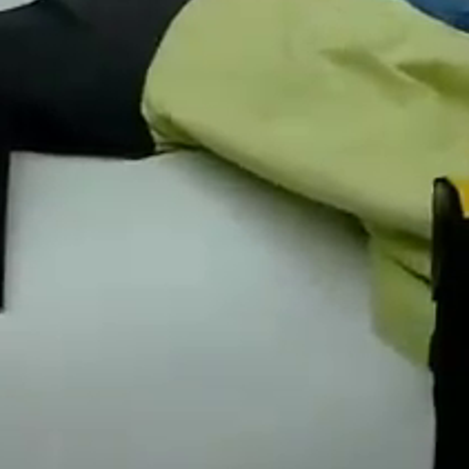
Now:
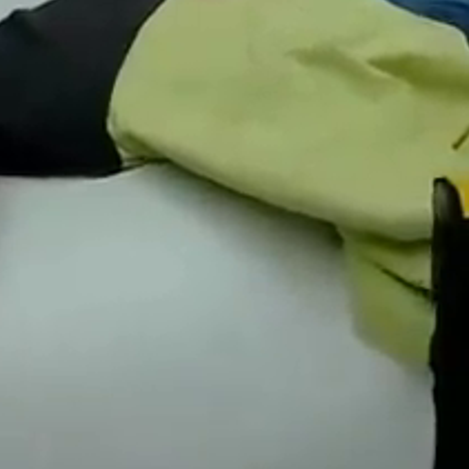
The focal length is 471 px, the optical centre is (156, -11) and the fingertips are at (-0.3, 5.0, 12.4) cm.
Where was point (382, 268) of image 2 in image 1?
[404, 266]
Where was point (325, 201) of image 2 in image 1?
[353, 195]
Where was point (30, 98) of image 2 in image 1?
[65, 77]
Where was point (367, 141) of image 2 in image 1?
[394, 141]
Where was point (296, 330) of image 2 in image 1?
[316, 322]
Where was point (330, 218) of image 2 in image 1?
[357, 213]
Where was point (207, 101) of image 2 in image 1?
[241, 92]
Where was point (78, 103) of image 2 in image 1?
[114, 85]
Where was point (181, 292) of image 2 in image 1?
[207, 278]
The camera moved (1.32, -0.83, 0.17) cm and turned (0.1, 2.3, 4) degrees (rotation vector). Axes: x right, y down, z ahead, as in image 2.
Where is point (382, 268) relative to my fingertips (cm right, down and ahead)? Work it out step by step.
Match in image 1: (404, 266)
Lens distortion: too large to triangulate
Estimated depth ≈ 17.3 cm
Right of the camera ≈ 10.6 cm
Down from the camera ≈ 13.1 cm
From the fingertips = (right, down, depth) − fingertips = (10.6, 13.1, 17.3) − (-0.3, 5.0, 12.4) = (10.9, 8.1, 4.9) cm
Would the fingertips close on that exact spot? no
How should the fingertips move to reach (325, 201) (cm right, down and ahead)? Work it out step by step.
Match in image 1: (353, 195)
Lens distortion: large, but it mostly cancels out here
Without the rotation = (353, 195) rotated by (-0.1, -2.3, -4) degrees = (345, 179)
Shift in y = 179 − 201 = -22 px
Pixels from centre = 179 − (-11) = 190 px
Depth = (focal length × move down − pixels from centre × move ahead) / shift = (471 × (-0.83) − 190 × 0.17) / (-22) = (-390.93 − 32.3) / (-22) = -423.23 / (-22) = 19.2 cm
Right of the camera ≈ 7.8 cm
Down from the camera ≈ 9.8 cm
From the fingertips = (right, down, depth) − fingertips = (7.8, 9.8, 19.2) − (-0.3, 5.0, 12.4) = (8.1, 4.8, 6.8) cm
Would the fingertips close on that exact spot? no
